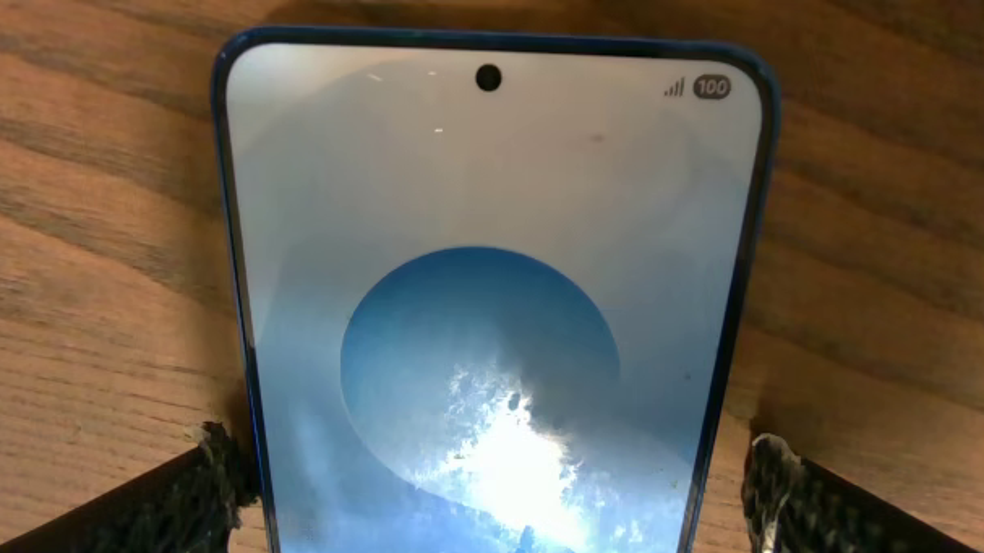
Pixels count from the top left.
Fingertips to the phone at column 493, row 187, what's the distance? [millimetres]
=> approximately 53 millimetres
